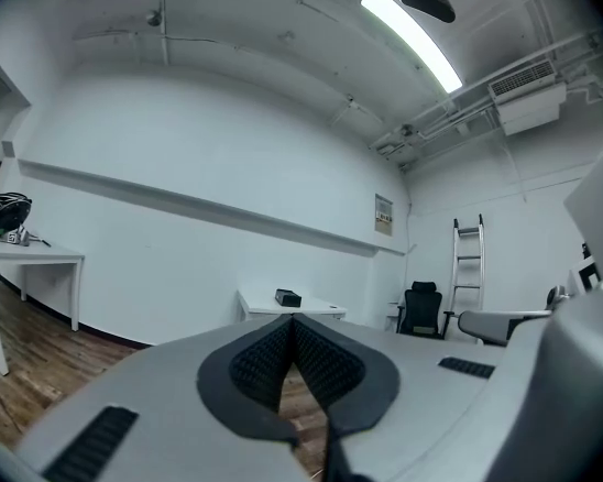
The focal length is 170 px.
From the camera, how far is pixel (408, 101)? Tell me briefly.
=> It's 166cm away.
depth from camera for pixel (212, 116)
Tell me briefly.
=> The depth is 138cm.
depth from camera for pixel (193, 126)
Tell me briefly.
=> 128cm from the camera.
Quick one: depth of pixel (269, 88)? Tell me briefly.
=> Close to 169cm.
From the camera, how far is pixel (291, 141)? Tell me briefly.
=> Pixel (291, 141) sits about 178cm away.
